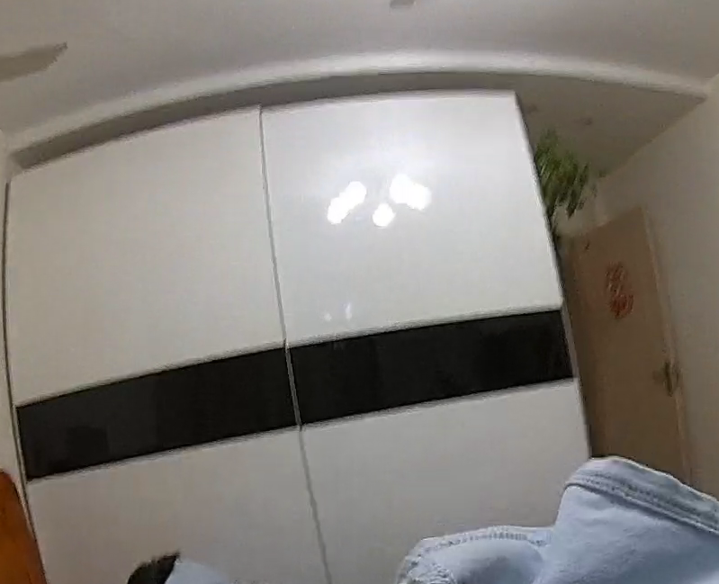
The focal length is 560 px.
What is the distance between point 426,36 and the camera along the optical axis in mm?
2096

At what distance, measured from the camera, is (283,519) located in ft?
5.68

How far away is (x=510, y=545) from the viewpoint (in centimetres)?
14.3

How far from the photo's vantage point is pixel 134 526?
5.496 ft

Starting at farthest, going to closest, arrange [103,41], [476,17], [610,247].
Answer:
[610,247]
[476,17]
[103,41]

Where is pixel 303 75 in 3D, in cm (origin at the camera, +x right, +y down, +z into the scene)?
(-23.8, -89.0, 212.3)

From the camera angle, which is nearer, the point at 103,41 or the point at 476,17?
the point at 103,41

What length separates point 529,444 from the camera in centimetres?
188.1

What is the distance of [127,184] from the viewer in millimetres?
1961

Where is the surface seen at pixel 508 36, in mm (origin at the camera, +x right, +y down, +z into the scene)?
(574, -1124, 2130)

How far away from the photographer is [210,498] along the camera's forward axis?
1728 mm

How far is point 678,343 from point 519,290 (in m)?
1.43

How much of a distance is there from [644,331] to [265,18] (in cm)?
269.6

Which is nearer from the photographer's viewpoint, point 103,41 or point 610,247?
point 103,41

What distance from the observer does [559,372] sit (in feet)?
6.43

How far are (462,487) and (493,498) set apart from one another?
12.3 cm

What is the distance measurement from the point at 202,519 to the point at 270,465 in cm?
30.1

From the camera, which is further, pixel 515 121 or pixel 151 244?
pixel 515 121

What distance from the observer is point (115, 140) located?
2.00m

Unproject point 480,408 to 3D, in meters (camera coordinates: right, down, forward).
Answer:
(0.426, 0.408, 1.892)

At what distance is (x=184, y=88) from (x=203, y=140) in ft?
0.92

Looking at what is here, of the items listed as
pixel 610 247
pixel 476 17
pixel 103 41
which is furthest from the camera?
pixel 610 247

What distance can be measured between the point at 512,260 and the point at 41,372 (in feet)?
5.83
